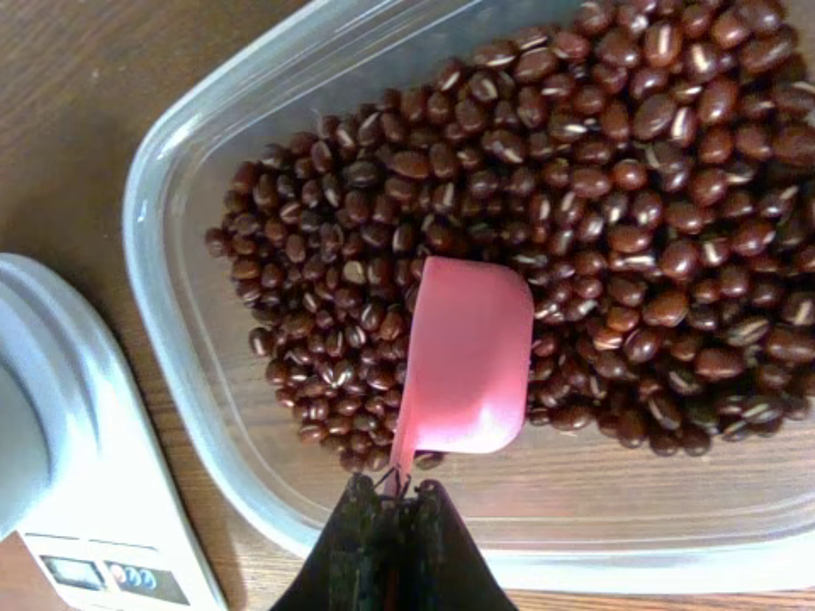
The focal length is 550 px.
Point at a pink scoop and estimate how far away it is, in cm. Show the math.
Location: (466, 387)
Edges: (407, 373), (525, 392)
Size in pixels = sqrt((525 - 407)**2 + (392 - 373)**2) = 120 px
Physical size ~ 2.4 cm
Distance = focal length * physical size / size in pixels = 550 * 2.4 / 120 = 11.0 cm
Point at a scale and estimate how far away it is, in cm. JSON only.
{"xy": [107, 532], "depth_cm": 29.1}
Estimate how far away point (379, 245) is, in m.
0.130
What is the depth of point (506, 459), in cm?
19.1
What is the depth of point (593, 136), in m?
0.109
